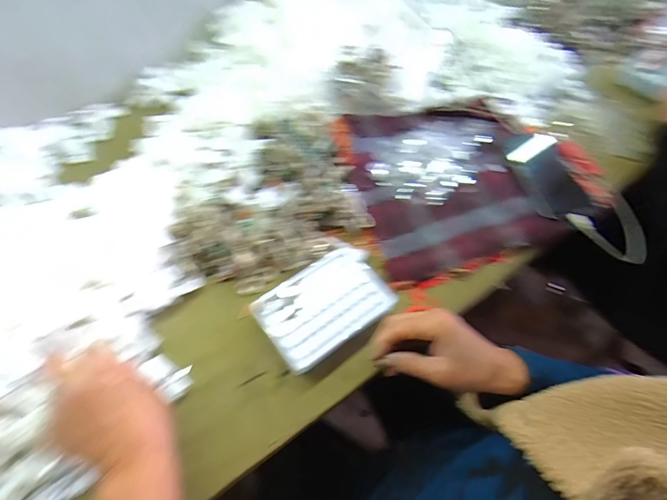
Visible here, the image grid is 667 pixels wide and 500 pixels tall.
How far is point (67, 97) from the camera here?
65.7 centimetres

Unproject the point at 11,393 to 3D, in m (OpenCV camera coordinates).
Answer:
(-0.294, 0.131, 0.329)

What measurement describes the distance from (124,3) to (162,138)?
0.862ft

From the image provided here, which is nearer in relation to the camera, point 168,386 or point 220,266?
point 168,386

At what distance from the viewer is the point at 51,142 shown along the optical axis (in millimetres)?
592

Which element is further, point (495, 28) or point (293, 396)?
point (495, 28)

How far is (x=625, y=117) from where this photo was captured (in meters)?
0.629

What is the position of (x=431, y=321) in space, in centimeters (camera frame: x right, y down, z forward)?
(9.2, 6.7, 33.9)

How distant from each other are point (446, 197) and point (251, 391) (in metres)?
0.359

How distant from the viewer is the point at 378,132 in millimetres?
569

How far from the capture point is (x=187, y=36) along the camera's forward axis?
2.186 feet

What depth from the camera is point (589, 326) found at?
3.807 ft

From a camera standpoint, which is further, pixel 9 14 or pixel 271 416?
pixel 9 14

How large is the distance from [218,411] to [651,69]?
3.019ft

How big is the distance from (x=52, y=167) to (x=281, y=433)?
543 millimetres

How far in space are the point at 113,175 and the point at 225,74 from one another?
29.3cm

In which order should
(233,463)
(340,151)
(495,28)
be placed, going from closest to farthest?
(233,463) → (340,151) → (495,28)

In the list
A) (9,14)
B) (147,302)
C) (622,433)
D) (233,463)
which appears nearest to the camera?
(622,433)

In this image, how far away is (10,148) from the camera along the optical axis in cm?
57.4

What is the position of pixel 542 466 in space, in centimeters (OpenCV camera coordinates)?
(15.1, 15.7, 26.0)

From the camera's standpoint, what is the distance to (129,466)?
26.7cm

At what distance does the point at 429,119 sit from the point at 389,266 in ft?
0.952

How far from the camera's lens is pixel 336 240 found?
18.36 inches
